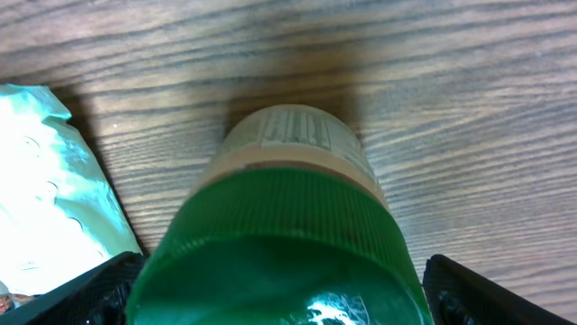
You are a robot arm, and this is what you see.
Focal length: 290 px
Query: the depth at pixel 278,32 (mm)?
Result: 113 millimeters
Query: What's the distance to pixel 161,88 from the camera position (mm)?
Result: 125 millimeters
Query: Estimate the true distance between pixel 336,75 and pixel 161,88. Answer in mm.
Result: 74 millimeters
Query: Estimate how far from the lens pixel 153,96 is. Answer in mm.
Result: 126 millimeters
Query: Compared with pixel 336,75, is pixel 165,214 closer to the camera? (yes/no)
Result: no
